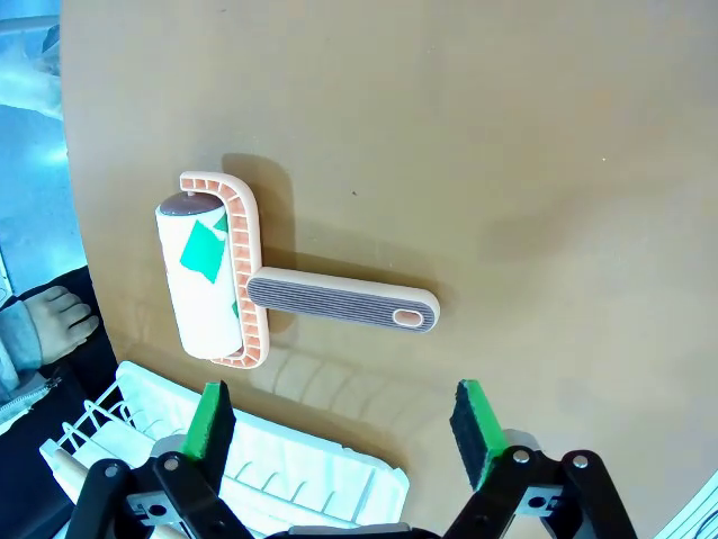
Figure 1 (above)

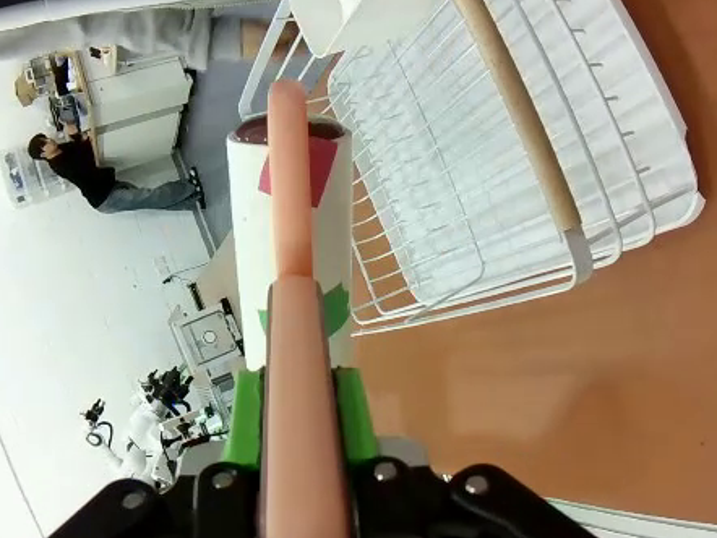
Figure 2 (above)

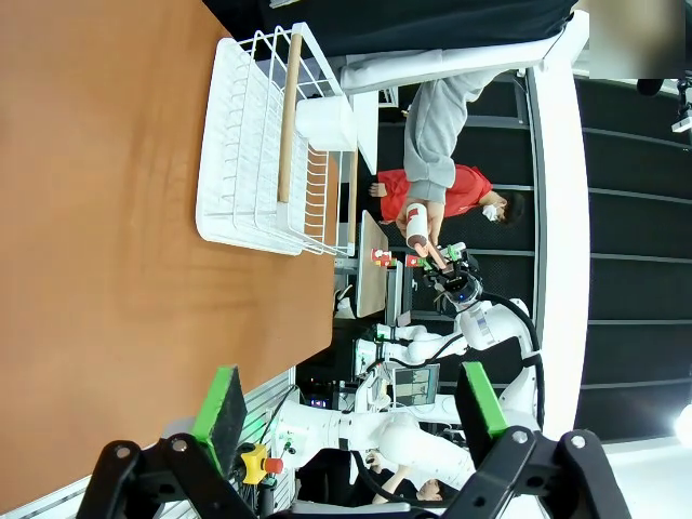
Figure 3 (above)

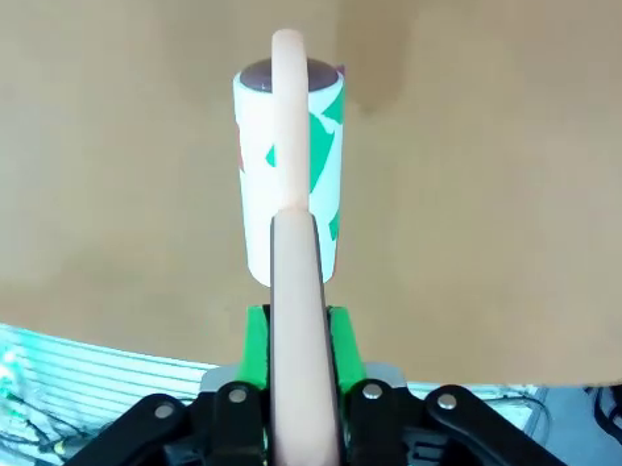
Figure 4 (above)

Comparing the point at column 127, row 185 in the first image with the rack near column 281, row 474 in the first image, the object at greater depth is the rack near column 281, row 474 in the first image.
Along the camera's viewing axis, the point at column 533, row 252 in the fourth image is 37 centimeters out.
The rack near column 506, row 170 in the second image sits 53 centimeters from the camera.
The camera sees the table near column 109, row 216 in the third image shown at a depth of 34 centimeters.
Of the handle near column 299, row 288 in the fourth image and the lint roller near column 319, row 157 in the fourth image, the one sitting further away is the lint roller.
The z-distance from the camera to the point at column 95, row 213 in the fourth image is 41 centimeters.
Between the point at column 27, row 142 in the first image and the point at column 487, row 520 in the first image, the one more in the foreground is the point at column 487, row 520 in the first image.
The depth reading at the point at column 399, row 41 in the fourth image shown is 30 centimeters.
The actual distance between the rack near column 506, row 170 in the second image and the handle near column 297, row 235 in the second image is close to 41 centimeters.
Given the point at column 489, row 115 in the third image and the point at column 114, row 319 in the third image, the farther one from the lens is the point at column 489, row 115 in the third image.
